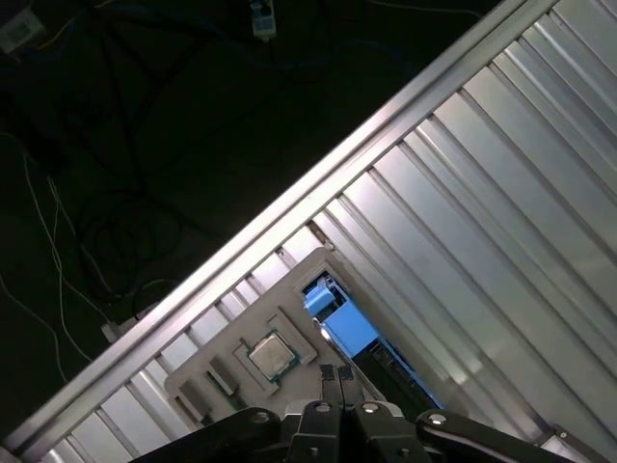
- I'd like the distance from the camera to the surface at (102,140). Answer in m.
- 1.22 metres
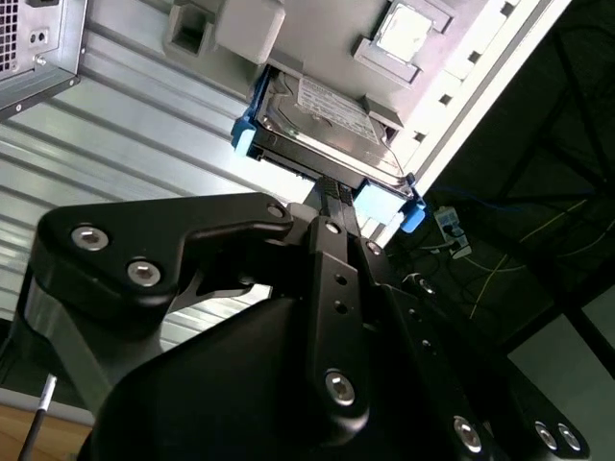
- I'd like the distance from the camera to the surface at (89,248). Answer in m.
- 0.07 metres
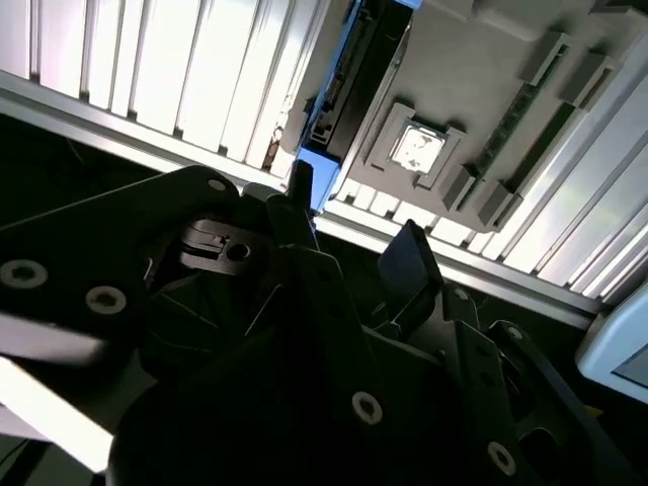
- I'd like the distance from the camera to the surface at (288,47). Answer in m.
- 0.30 metres
